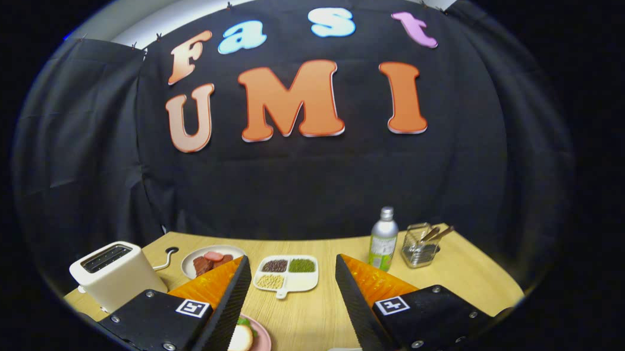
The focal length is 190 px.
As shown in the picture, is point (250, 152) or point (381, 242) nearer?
point (381, 242)

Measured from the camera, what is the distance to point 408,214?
65.5cm

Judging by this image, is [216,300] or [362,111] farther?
[362,111]

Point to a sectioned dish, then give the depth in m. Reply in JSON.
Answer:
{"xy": [288, 273], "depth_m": 0.404}

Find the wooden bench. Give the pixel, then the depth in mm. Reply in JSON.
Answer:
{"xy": [324, 313], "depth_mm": 280}

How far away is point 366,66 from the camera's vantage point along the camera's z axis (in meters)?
0.573

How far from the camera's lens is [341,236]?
2.317ft

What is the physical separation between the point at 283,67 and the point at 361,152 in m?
0.458

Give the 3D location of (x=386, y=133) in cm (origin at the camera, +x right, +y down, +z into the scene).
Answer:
(25.3, -16.3, 61.4)

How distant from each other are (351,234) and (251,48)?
37.35 inches

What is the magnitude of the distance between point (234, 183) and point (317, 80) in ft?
1.791

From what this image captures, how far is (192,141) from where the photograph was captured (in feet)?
2.399

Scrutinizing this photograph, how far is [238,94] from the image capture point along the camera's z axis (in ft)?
2.160

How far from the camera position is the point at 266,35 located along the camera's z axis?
0.599 m

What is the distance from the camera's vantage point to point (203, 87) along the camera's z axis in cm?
67.1

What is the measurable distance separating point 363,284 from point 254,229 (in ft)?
2.420

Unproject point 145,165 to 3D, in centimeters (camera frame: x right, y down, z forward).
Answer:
(-89.3, -6.9, 77.2)

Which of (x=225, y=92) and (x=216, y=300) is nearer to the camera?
(x=216, y=300)

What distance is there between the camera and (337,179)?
2.190 ft

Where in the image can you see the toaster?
(112, 272)
